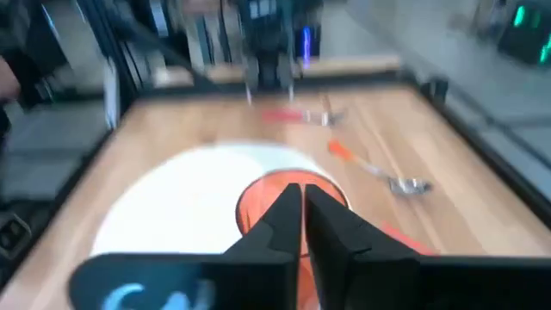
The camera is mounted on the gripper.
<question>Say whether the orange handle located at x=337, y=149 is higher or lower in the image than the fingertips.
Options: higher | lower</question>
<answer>higher</answer>
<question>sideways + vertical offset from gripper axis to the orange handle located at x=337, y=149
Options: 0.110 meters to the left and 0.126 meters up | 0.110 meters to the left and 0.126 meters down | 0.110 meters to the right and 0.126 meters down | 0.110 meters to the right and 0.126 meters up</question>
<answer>0.110 meters to the right and 0.126 meters down</answer>
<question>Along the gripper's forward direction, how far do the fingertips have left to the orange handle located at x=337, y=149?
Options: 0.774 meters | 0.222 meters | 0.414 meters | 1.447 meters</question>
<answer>0.414 meters</answer>
